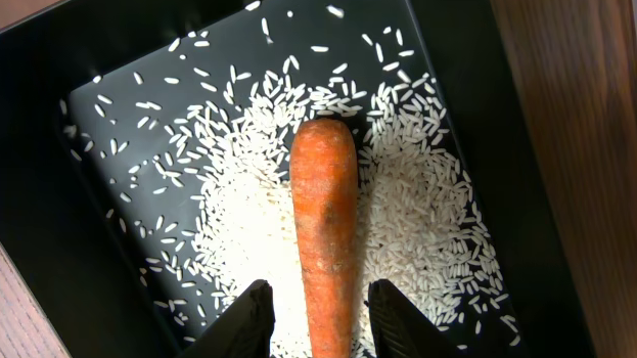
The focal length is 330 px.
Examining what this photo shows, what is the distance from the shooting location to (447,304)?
16.4cm

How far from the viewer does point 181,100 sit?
0.15 m

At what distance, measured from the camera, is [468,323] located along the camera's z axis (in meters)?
0.17

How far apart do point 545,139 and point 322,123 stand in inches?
4.16

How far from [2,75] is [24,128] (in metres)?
0.02

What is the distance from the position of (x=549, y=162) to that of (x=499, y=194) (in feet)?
0.13

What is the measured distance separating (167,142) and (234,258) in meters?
0.06

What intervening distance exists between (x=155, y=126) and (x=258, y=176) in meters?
0.05

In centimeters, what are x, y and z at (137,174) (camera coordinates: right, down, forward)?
(-8.5, -0.2, 15.5)

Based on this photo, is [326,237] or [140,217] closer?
[326,237]

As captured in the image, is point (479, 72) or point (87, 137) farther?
point (87, 137)

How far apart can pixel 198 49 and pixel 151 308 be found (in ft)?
0.42

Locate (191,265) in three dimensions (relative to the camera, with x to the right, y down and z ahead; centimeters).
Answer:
(-6.2, 4.2, 16.3)

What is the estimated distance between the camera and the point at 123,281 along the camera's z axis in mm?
157

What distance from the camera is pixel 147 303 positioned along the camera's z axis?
0.16 meters

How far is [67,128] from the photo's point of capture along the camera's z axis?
0.15 m

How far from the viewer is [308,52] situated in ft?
0.47

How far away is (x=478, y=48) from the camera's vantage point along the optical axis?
0.11 meters

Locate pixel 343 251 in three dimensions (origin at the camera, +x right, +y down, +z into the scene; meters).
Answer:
(0.010, 0.029, 0.134)

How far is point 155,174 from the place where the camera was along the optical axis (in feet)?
0.51
